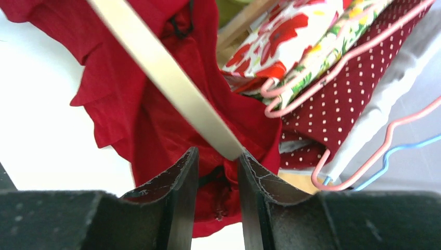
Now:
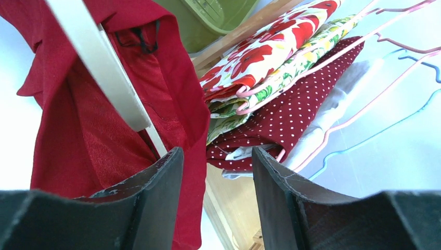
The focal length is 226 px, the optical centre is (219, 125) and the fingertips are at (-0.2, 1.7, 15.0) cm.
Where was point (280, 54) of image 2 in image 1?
[319, 23]
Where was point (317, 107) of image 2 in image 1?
[374, 86]
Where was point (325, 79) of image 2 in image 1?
[386, 44]
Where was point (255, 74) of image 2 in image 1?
[285, 59]
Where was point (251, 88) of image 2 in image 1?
[282, 79]
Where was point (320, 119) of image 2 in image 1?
[377, 97]
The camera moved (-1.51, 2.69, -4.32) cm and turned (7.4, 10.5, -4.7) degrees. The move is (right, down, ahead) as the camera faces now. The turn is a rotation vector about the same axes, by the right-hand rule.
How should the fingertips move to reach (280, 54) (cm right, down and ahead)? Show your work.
Same point in image 1: (319, 23)
Lens distortion: small
With the camera's turn undone = (319, 23) rotated by (-7.4, -10.5, 4.7) degrees = (275, 67)
Disparity in y = 67 - 54 = 13 px
Pixels from centre = 67 - 125 = -58 px
Depth = (focal length * move down - pixels from centre * move ahead) / disparity = (226 * 2.69 - (-58) * (-4.32)) / 13 = (607.94 - 250.56) / 13 = 357.38 / 13 = 27.5 cm
Right of the camera = (x - centre x) * depth / focal length = (280 - 219) * 27.5 / 226 = 7.4 cm
Down from the camera = (y - centre y) * depth / focal length = (54 - 125) * 27.5 / 226 = -8.6 cm
Offset = (right, down, depth) - fingertips = (7.4, -8.6, 27.5) - (-0.2, 1.7, 15.0) = (7.6, -10.3, 12.5) cm
Between the fingers? no
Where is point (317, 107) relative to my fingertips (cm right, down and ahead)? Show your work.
Same point in image 1: (374, 86)
Lens distortion: small
With the camera's turn undone = (374, 86) rotated by (-7.4, -10.5, 4.7) degrees = (319, 128)
Disparity in y = 128 - 107 = 21 px
Pixels from centre = 128 - 125 = 3 px
Depth = (focal length * move down - pixels from centre * move ahead) / disparity = (226 * 2.69 - 3 * (-4.32)) / 21 = (607.94 - (-12.96)) / 21 = 620.9 / 21 = 29.6 cm
Right of the camera ≈ 13.0 cm
Down from the camera ≈ -2.4 cm
Offset = (right, down, depth) - fingertips = (13.0, -2.4, 29.6) - (-0.2, 1.7, 15.0) = (13.2, -4.1, 14.6) cm
Between the fingers? no
